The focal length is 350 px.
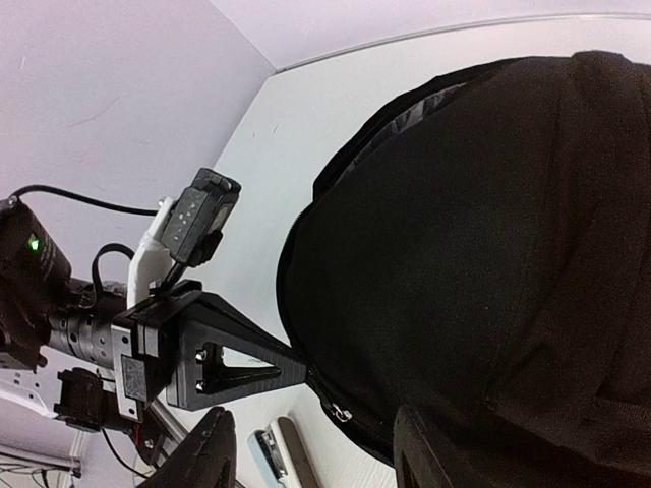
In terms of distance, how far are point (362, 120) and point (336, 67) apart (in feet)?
0.660

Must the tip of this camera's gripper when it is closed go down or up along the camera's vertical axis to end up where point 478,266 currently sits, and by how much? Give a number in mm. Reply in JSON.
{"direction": "up", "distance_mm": 39}

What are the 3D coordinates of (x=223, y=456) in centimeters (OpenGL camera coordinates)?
(-2.6, -5.7, -8.1)

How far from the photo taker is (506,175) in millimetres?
185

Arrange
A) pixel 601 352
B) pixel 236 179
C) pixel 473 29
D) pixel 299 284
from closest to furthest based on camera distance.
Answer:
pixel 601 352, pixel 299 284, pixel 473 29, pixel 236 179

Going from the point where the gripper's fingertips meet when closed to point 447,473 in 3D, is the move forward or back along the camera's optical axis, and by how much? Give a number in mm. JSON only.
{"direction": "back", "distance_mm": 30}

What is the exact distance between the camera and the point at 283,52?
2.475ft

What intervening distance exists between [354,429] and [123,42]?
2.442 feet

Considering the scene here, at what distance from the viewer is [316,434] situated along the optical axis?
0.316 meters

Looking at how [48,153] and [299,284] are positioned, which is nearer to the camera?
[299,284]

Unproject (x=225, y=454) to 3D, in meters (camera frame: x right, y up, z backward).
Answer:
(-0.027, -0.061, -0.086)

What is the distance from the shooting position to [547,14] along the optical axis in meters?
0.379

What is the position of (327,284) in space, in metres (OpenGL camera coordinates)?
(0.006, -0.026, -0.235)

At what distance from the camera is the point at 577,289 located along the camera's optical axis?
0.439 ft

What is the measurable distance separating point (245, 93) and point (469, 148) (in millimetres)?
703

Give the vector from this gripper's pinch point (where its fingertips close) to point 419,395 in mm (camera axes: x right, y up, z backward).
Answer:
(52, -29, -76)

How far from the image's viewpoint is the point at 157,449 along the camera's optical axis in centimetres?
40.9

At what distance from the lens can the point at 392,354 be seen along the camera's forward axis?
0.189 metres

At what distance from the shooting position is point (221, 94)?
73.2 cm

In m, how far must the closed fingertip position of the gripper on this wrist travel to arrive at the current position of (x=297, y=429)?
0.276

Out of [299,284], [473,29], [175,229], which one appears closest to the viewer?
[175,229]

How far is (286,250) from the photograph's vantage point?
0.876ft

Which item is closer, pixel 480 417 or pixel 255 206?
pixel 480 417

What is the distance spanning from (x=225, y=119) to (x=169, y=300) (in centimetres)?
65.6

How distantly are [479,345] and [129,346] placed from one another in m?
0.178

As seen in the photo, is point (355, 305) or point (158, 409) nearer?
point (355, 305)

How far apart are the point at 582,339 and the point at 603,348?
1.2 centimetres
